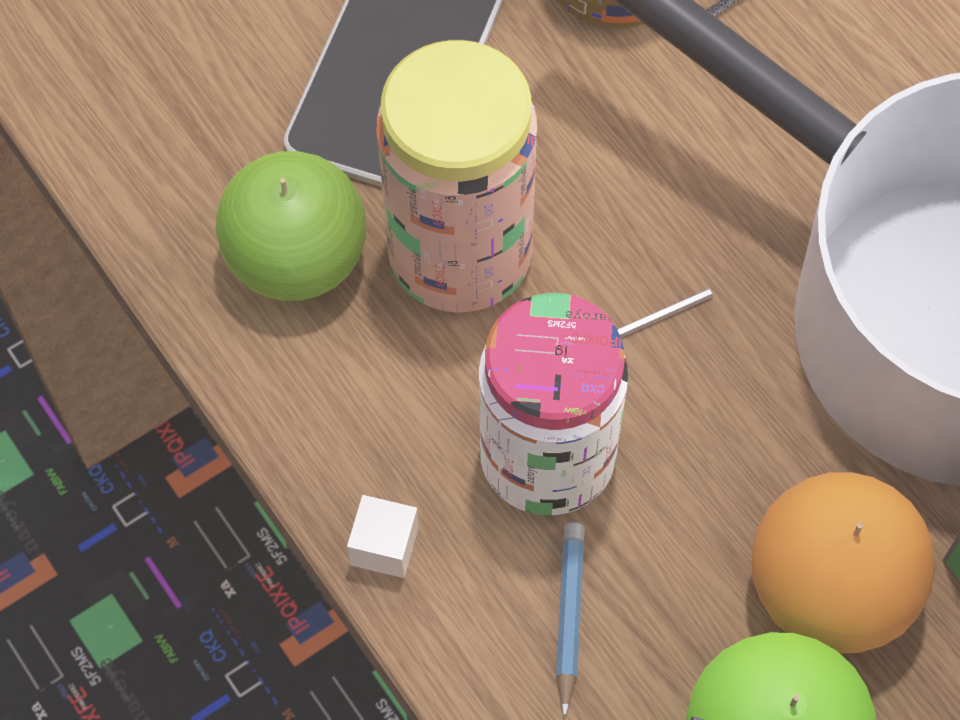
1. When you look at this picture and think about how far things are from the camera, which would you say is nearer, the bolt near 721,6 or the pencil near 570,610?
The pencil is closest.
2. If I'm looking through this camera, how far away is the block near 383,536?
Its depth is about 90.3 centimetres.
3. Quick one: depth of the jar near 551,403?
That's 83.4 centimetres.
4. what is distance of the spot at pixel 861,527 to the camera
Looks like 84.2 centimetres.
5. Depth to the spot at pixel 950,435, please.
88.9 centimetres or so.
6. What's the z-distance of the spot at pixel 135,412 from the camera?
Its depth is about 185.0 centimetres.
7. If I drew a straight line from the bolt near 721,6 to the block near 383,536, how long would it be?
Close to 34.2 centimetres.
